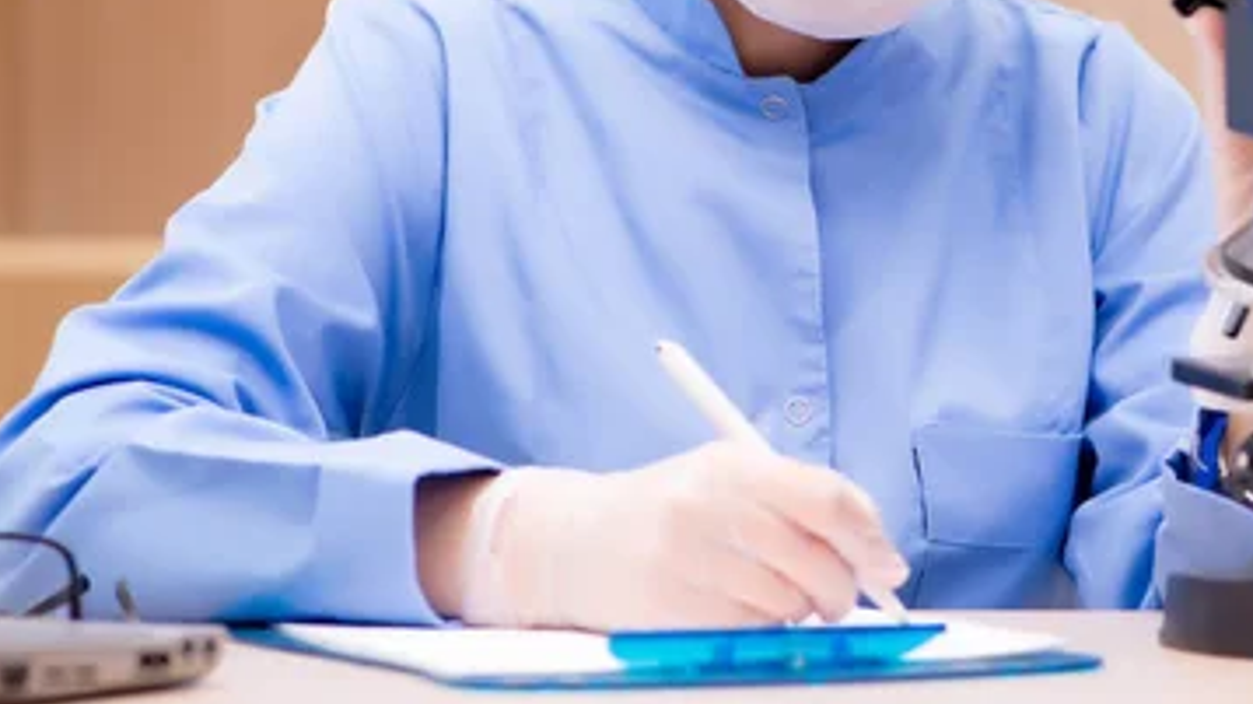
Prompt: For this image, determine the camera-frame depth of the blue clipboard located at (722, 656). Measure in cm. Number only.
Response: 151.2

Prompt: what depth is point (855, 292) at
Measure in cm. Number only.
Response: 204.7

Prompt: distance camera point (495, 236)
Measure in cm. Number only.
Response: 200.8

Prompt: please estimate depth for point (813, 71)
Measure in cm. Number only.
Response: 215.0

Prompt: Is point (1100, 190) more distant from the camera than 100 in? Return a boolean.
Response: false

